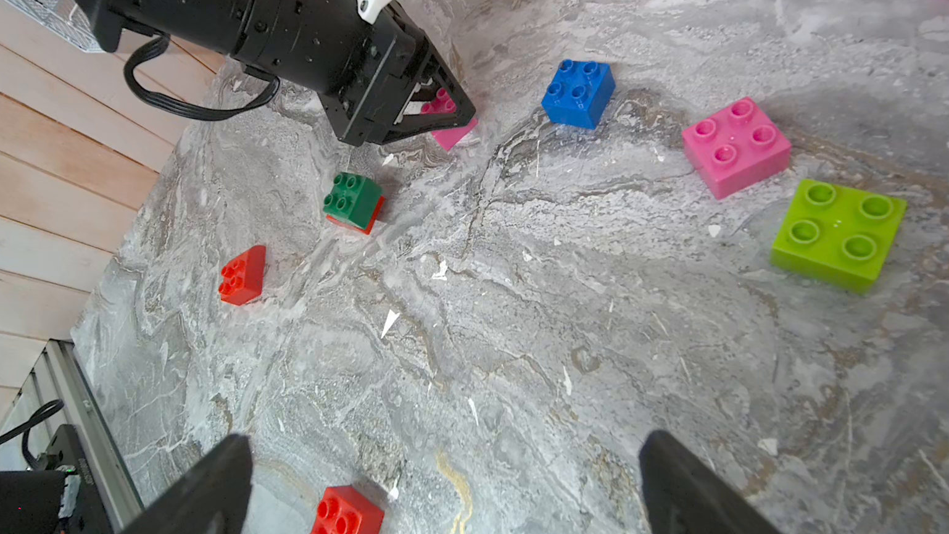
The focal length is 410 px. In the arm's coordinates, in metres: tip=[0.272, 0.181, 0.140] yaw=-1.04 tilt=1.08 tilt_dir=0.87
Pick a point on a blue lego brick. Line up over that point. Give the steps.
Blue lego brick: pixel (581, 89)
Going straight down, the gripper lands at: (602, 468)
Gap right in the image ≈ 0.028 m (as if seen from straight overhead; perspective puts the point's pixel left of the landing spot)
Gap up in the image ≈ 0.186 m
Image right, in the arm's axes = (cos(yaw), sin(yaw)) = (cos(-1.04), sin(-1.04)) = (0.506, -0.862)
Image up, in the arm's axes = (-sin(yaw), cos(yaw)) = (0.862, 0.506)
Move = gap right · image right + gap up · image up = 0.028 · (0.506, -0.862) + 0.186 · (0.862, 0.506) = (0.174, 0.070) m
New position = tip + move = (0.272, 0.181) + (0.174, 0.070) = (0.446, 0.251) m
Distance to move = √(0.174² + 0.070²) = 0.188 m
Already lined up (within 0.02 m)? 0.188 ≥ 0.02, so no
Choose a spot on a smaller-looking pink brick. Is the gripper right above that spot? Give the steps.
Smaller-looking pink brick: pixel (738, 150)
Going straight down, the gripper lands at: (602, 468)
Gap right in the image ≈ 0.090 m
Gap up in the image ≈ 0.120 m
Image right, in the arm's axes = (cos(yaw), sin(yaw)) = (cos(-1.04), sin(-1.04)) = (0.506, -0.862)
Image up, in the arm's axes = (-sin(yaw), cos(yaw)) = (0.862, 0.506)
Move = gap right · image right + gap up · image up = 0.090 · (0.506, -0.862) + 0.120 · (0.862, 0.506) = (0.149, -0.017) m
New position = tip + move = (0.272, 0.181) + (0.149, -0.017) = (0.421, 0.164) m
Distance to move = √(0.149² + (-0.017)²) = 0.150 m
Lined up (within 0.02 m)? 0.150 ≥ 0.02, so no
